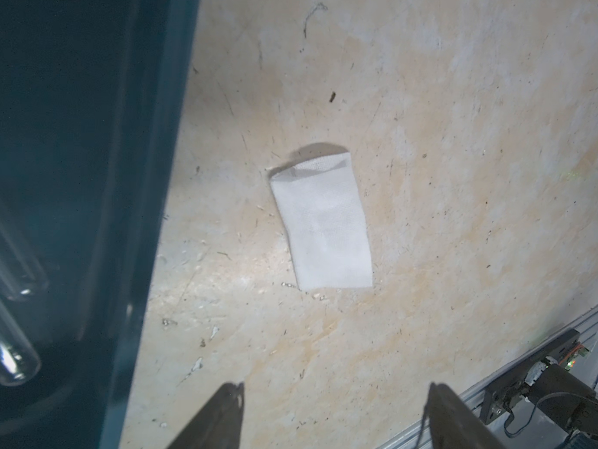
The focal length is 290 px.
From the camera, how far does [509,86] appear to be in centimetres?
19.7

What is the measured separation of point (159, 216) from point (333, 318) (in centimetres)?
12.9

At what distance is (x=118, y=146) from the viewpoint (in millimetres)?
122

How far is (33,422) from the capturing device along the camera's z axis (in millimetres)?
146

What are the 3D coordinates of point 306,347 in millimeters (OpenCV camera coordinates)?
(7, 81, 205)

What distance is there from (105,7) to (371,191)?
144mm

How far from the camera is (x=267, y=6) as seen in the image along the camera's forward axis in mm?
127

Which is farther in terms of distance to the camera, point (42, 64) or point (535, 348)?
point (535, 348)

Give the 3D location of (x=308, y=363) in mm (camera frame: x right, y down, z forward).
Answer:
(8, 95, 212)

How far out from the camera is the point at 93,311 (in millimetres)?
141

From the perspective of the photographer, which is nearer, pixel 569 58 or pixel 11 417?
pixel 11 417

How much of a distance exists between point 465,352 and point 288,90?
31.1cm

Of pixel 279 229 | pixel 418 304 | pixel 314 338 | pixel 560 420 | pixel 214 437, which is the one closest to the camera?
pixel 214 437

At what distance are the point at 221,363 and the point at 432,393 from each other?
13.3 centimetres

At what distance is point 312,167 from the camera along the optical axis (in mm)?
153

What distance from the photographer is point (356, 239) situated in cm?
18.7

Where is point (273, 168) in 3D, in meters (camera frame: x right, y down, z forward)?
(-0.012, -0.027, 0.153)

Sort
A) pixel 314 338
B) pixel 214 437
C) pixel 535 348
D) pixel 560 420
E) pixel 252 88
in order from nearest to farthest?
1. pixel 214 437
2. pixel 252 88
3. pixel 314 338
4. pixel 560 420
5. pixel 535 348

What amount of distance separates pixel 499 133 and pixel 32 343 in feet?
0.974

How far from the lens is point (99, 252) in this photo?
0.435ft

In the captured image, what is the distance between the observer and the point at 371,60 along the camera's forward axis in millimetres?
153

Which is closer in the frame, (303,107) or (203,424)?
(203,424)

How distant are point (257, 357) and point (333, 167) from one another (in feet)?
0.403
